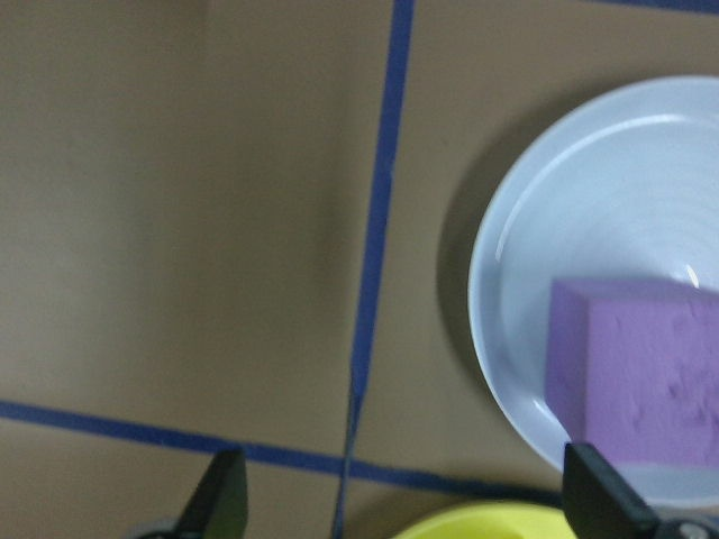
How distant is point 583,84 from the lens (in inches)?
9.78

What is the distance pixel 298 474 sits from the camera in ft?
0.906

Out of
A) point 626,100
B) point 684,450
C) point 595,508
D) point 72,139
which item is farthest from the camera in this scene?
point 72,139

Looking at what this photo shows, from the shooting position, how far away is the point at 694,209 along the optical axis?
0.244 meters

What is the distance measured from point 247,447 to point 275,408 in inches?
1.05

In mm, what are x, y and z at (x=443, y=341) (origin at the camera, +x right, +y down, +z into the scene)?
(40, 37, 265)

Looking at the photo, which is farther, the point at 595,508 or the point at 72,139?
the point at 72,139

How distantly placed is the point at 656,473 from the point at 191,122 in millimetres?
289

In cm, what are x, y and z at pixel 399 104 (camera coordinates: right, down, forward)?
(1.7, -8.1, 25.5)

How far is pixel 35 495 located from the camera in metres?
0.288

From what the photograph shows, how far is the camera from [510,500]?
0.270m

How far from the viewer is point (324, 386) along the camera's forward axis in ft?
0.889

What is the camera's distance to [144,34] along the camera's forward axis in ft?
0.856

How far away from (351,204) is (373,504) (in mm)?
158

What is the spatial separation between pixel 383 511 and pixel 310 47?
242mm

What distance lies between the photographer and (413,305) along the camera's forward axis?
26.4 centimetres

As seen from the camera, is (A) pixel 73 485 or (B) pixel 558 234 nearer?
(B) pixel 558 234

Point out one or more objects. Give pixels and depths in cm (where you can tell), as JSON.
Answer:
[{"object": "yellow plate", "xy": [482, 526]}, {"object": "purple block", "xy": [629, 365], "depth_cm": 21.1}]
